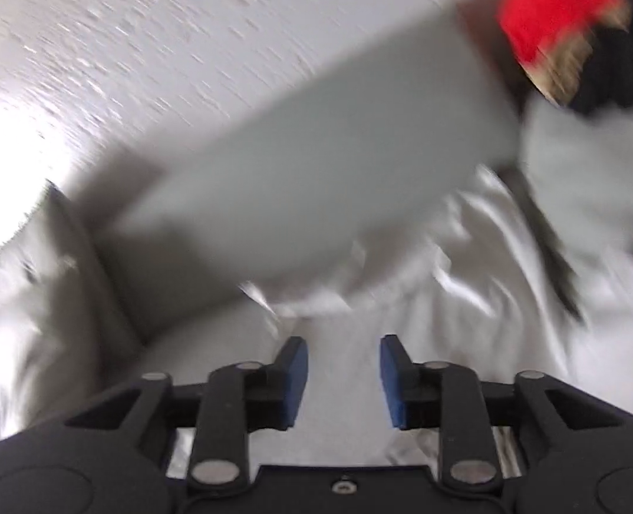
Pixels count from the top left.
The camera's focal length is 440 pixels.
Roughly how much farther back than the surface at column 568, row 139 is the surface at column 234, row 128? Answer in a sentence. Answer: Depth-wise, the surface at column 234, row 128 exceeds the surface at column 568, row 139 by 30.4 centimetres.
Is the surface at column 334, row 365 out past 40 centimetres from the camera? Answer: Yes
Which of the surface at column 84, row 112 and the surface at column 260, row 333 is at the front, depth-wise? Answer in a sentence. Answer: Looking at the surface at column 84, row 112 and the surface at column 260, row 333, what sits nearer the lens is the surface at column 260, row 333.
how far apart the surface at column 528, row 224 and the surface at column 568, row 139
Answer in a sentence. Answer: distance from the surface at column 528, row 224 to the surface at column 568, row 139 is roughly 11.0 centimetres
